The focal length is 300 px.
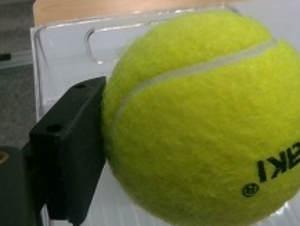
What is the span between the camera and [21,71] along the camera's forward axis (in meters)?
1.281

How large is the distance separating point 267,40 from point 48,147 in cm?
6.6

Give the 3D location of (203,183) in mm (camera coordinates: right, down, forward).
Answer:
(15, 19, 79)

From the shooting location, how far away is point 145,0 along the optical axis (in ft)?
1.405

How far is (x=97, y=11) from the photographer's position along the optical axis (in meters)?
0.410

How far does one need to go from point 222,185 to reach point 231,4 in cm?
35.5

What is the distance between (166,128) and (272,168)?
31 mm

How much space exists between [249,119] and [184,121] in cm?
1.7

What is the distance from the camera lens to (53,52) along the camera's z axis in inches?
12.52

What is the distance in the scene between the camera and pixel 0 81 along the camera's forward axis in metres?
1.246

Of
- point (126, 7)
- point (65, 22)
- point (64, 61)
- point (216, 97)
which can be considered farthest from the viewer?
point (126, 7)

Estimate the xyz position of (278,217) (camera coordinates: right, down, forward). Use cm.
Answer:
(9.4, 7.6, 20.6)

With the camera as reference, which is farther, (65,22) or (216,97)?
(65,22)

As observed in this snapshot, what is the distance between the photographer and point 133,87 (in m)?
0.087

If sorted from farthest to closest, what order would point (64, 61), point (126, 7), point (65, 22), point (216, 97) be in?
point (126, 7), point (65, 22), point (64, 61), point (216, 97)

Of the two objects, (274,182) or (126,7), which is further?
(126,7)

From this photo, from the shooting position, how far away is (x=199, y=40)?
8.2 centimetres

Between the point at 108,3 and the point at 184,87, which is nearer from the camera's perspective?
the point at 184,87

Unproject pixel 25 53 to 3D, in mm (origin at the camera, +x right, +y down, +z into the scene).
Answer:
(-513, -247, 1335)

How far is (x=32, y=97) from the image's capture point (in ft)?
3.929

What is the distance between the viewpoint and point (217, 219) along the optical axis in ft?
0.280

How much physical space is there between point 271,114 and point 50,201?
0.212 ft

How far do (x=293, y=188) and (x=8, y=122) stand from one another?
1.167 meters
